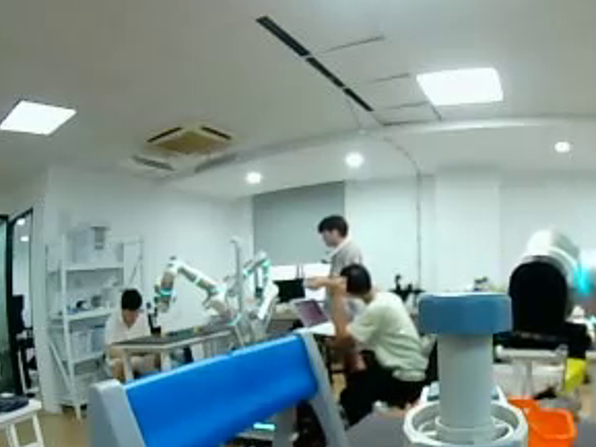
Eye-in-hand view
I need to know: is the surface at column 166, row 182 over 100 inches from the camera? yep
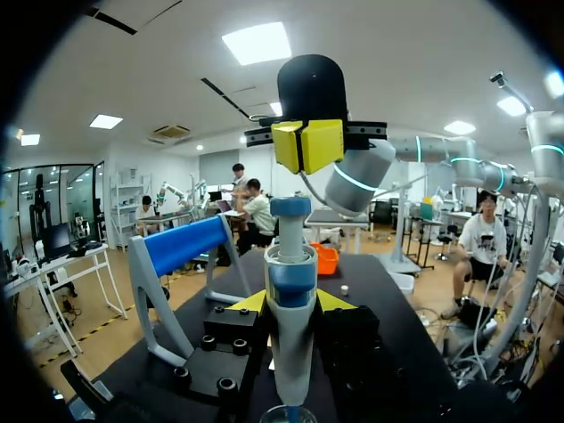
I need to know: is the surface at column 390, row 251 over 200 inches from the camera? nope
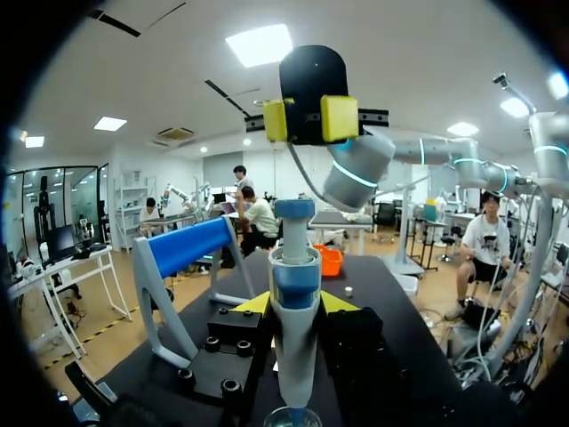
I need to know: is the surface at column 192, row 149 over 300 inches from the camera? nope
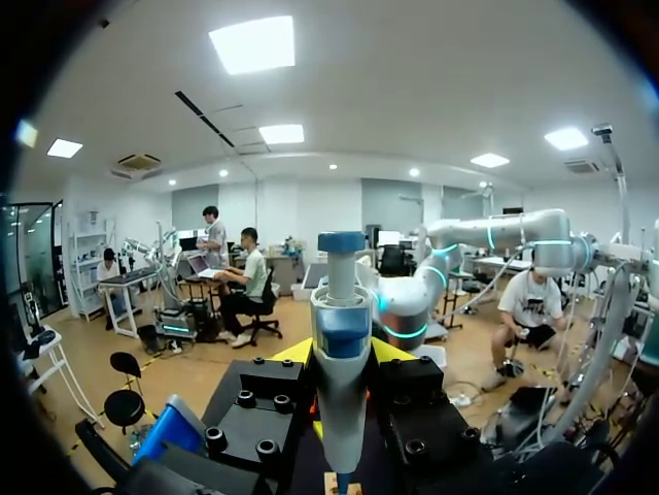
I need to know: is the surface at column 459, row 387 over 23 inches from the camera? yep
